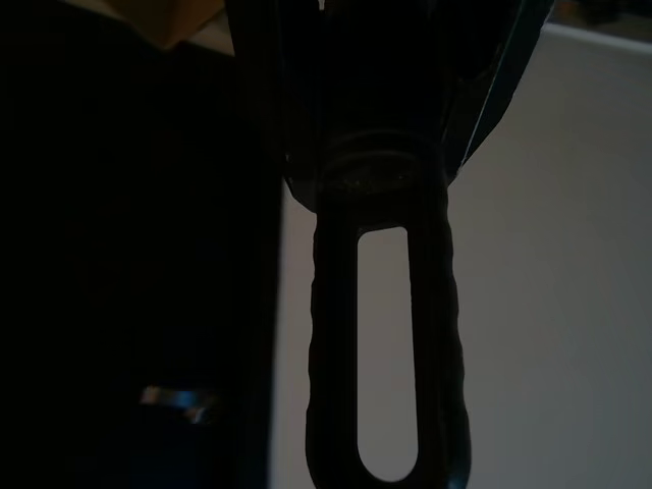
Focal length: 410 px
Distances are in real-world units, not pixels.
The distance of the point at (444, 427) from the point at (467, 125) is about 5 cm.
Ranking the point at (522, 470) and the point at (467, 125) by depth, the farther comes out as the point at (522, 470).
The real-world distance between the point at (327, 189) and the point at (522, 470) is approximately 34 cm.
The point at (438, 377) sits 6 cm from the camera.
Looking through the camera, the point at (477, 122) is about 7 cm away.
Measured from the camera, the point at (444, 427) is 6 cm away.
